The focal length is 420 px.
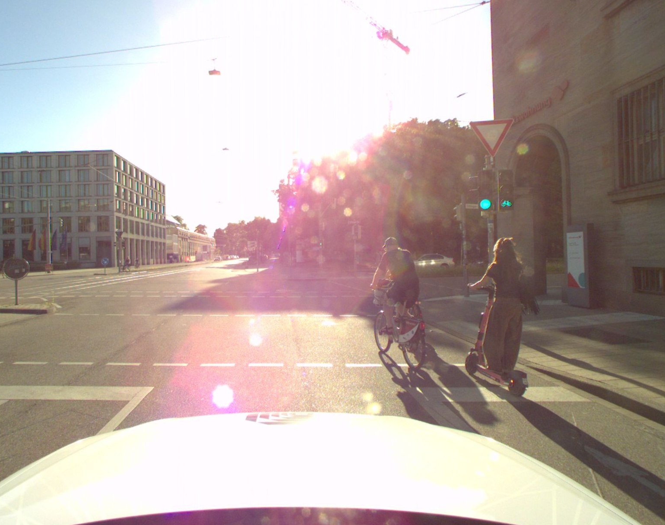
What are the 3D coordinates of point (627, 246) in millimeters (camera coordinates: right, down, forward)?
(6130, -358, 9948)

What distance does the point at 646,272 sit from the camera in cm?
981

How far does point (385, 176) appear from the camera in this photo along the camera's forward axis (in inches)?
1701

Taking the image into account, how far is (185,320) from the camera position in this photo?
386 inches

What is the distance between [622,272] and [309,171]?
41.4 meters

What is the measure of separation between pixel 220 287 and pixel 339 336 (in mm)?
13075

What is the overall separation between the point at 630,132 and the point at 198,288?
624 inches

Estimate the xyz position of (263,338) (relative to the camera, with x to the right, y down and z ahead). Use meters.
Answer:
(-1.39, 1.43, 7.85)

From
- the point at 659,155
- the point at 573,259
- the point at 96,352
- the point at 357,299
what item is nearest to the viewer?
the point at 96,352

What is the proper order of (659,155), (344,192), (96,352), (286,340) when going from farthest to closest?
(344,192) > (659,155) > (286,340) > (96,352)

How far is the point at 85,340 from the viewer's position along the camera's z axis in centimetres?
732

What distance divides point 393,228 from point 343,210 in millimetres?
5389

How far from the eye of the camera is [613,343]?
23.9ft

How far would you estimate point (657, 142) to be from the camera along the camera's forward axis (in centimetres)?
904

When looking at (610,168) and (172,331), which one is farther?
(610,168)

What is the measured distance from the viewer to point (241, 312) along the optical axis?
11430 millimetres

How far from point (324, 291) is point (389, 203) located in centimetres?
2582

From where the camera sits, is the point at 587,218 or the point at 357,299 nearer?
the point at 587,218

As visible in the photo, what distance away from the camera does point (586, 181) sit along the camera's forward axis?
11056 millimetres

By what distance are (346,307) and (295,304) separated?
185 cm

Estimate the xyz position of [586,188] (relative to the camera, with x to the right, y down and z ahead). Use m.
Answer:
(5.95, -1.77, 11.04)

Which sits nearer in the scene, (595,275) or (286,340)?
(286,340)

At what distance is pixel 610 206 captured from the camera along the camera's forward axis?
10368 millimetres
